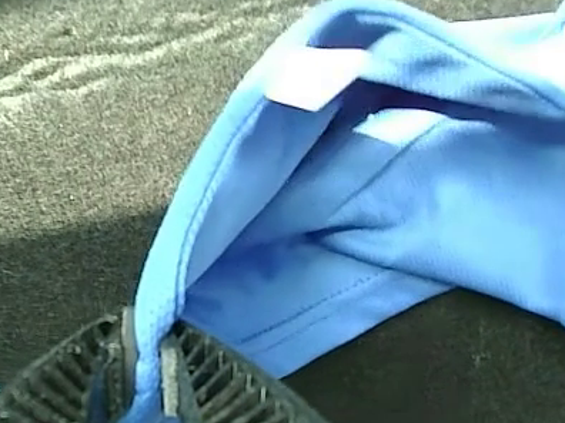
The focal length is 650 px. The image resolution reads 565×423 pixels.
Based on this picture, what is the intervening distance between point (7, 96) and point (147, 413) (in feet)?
0.41

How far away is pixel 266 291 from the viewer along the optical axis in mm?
213

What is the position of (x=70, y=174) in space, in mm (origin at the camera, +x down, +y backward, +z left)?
(-13, -214, 72)

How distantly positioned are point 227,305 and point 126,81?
0.08m

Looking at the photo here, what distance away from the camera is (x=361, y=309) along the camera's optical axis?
22.7 cm

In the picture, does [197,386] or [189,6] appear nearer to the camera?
[197,386]

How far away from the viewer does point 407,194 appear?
8.30 inches

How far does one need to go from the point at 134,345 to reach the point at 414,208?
11.4cm

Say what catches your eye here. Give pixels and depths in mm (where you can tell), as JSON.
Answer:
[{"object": "blue shirt", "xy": [447, 192], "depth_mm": 213}, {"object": "small white label", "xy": [318, 77]}]

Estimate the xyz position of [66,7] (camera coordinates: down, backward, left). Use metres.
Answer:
(-0.064, -0.200, 0.068)

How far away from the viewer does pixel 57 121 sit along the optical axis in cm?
20.9

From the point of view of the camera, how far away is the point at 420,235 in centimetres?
21.6

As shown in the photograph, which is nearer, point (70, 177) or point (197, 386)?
point (197, 386)

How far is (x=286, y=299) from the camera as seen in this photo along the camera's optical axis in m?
0.22

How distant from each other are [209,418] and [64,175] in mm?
136

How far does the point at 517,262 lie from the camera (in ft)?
0.73

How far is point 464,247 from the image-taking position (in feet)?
0.72
